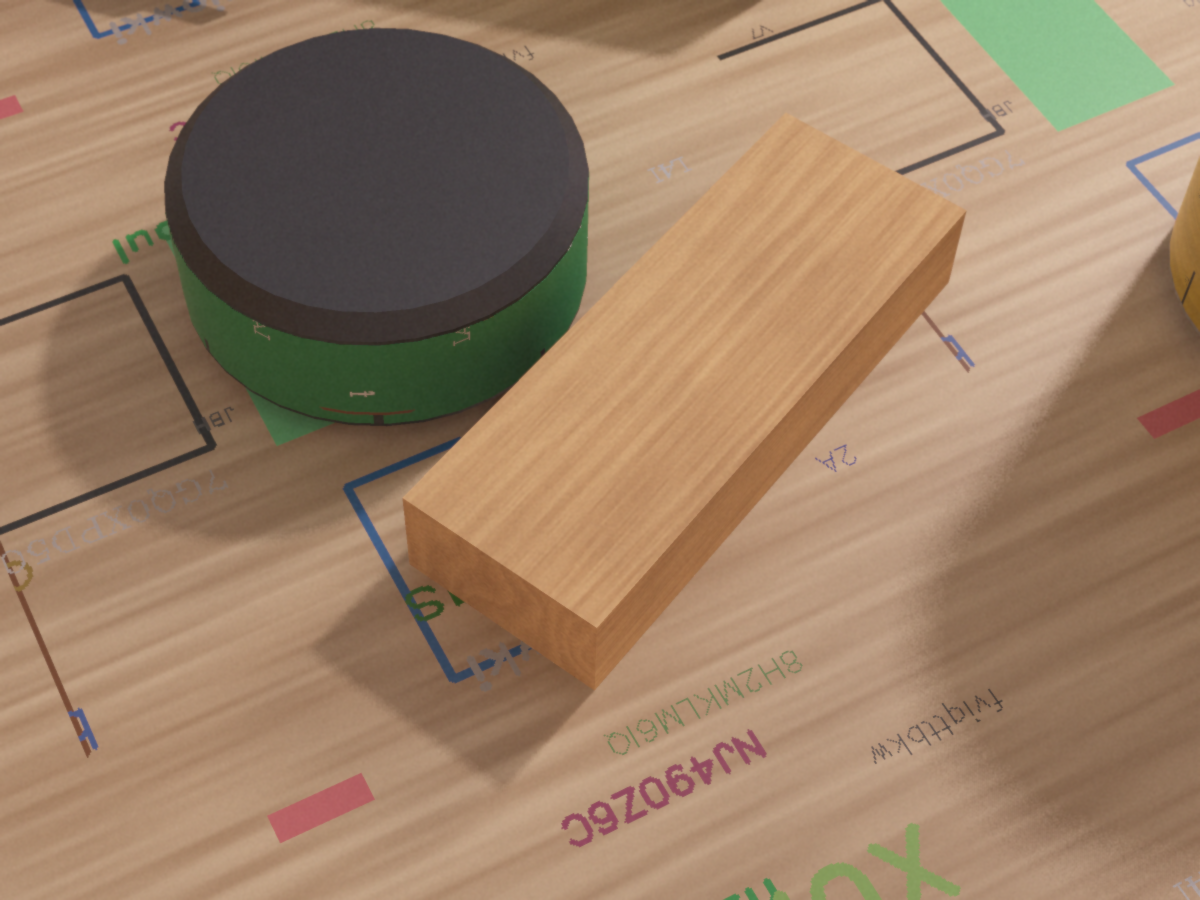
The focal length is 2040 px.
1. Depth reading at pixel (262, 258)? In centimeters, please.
39.0
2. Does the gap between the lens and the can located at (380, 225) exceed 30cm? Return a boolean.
true
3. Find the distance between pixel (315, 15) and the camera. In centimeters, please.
48.0
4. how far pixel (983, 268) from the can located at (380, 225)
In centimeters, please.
13.2
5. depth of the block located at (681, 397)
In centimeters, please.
38.8
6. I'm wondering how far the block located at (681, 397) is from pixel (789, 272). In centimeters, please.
3.9
